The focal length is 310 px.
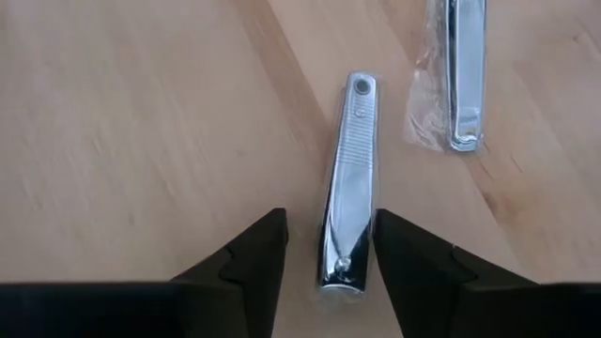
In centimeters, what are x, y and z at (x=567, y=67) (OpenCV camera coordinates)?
(12.4, -4.9, 14.1)

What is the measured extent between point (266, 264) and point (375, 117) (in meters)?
0.070

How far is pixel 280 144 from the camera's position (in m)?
0.116

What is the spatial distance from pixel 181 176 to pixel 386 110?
0.084 meters

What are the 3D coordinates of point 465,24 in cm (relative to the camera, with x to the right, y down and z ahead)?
(6.9, -6.3, 12.9)

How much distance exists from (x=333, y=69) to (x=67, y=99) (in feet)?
0.331

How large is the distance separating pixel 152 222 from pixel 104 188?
2.1cm

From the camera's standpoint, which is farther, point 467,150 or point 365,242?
point 467,150

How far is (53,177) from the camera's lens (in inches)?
4.06

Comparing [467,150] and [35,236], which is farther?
[467,150]

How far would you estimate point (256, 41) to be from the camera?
0.123 meters

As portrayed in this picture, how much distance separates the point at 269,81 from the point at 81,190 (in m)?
0.078

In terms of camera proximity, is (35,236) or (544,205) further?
(544,205)

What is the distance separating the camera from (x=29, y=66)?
110mm

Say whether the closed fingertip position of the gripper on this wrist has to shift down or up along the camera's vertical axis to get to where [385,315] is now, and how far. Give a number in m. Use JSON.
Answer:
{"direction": "down", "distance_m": 0.033}

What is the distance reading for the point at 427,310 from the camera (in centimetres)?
6.9

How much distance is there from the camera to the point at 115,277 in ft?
0.327

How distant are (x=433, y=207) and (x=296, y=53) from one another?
82mm

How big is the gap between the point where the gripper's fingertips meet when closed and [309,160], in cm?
2.5

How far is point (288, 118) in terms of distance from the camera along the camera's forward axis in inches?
4.65

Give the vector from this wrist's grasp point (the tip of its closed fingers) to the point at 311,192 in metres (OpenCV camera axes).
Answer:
(-0.007, -0.011, 0.004)

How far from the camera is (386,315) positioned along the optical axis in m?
0.108

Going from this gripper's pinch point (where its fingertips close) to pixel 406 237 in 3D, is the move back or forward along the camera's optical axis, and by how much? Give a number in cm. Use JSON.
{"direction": "back", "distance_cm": 3.0}

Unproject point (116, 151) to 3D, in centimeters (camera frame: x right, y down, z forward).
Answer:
(-6.6, -0.7, 10.8)

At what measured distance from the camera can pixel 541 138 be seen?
0.430 feet
